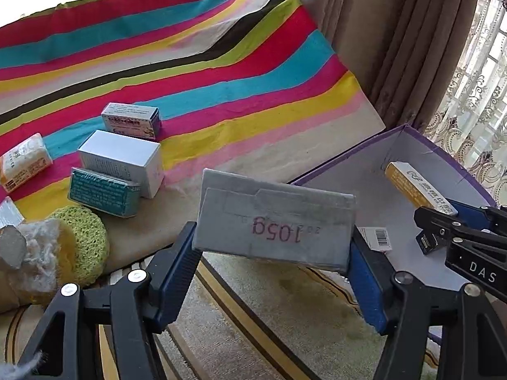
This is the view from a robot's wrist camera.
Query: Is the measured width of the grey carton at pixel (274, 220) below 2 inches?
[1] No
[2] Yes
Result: 2
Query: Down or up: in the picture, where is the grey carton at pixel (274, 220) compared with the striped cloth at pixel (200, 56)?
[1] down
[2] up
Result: 1
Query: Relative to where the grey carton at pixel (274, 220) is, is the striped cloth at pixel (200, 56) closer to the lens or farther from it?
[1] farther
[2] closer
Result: 1
